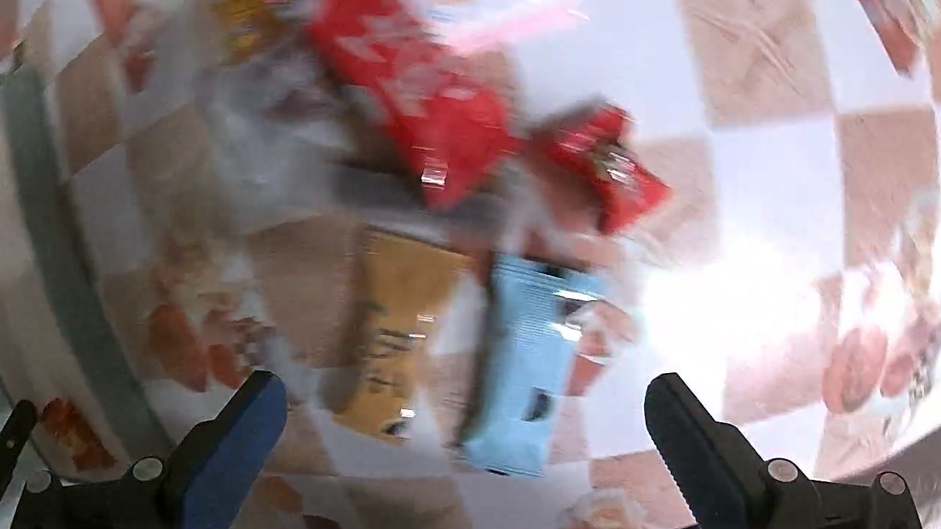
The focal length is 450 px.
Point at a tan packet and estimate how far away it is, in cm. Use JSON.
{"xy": [400, 325], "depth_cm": 21.5}
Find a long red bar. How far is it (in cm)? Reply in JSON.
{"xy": [388, 65], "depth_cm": 16.9}
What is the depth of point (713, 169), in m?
0.175
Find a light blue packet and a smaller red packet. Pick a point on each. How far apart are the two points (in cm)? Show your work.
Light blue packet: at (525, 361), depth ≈ 20.0 cm
Smaller red packet: at (605, 167), depth ≈ 16.8 cm
Difference across the image ≈ 8.9 cm
Depth difference = 20.0 - 16.8 = 3.2 cm
Straight-line distance = √(difference across the image² + depth difference²) = √(8.9² + 3.2²) = 9.5 cm
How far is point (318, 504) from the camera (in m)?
0.264
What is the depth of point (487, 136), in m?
0.176
